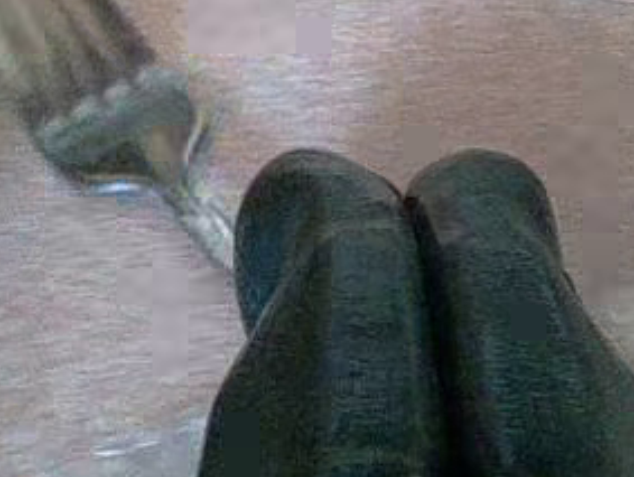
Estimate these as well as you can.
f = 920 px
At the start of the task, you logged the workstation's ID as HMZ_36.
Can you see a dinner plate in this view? No, there isn't one.
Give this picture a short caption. Dark gripper fingers over a fork
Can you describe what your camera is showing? Two dark gripper fingers sit close together in front of a metal fork lying on a pale, pinkish-brown surface.
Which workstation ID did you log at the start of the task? HMZ_36
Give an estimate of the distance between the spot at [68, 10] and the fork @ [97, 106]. Roughly 3 centimetres in a straight line.
